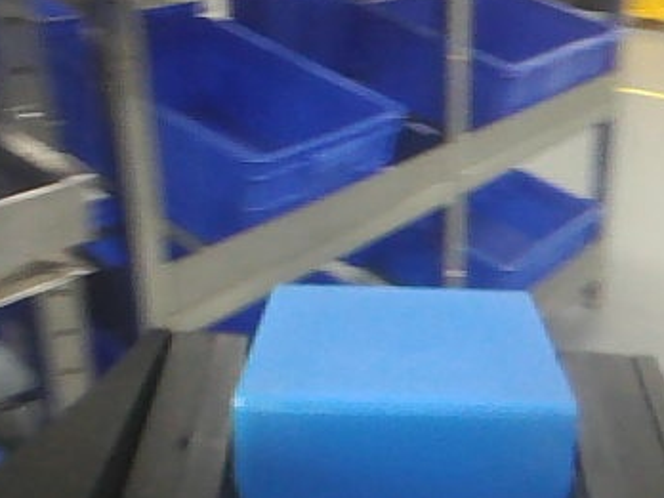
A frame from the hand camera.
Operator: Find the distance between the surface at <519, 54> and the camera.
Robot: 2078 millimeters
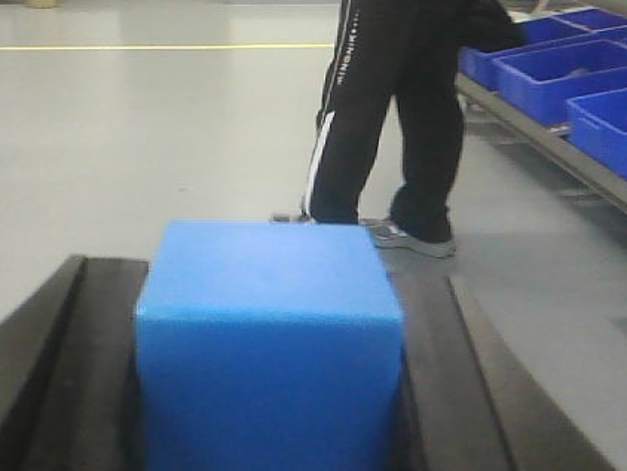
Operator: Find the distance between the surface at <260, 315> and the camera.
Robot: 90 millimeters
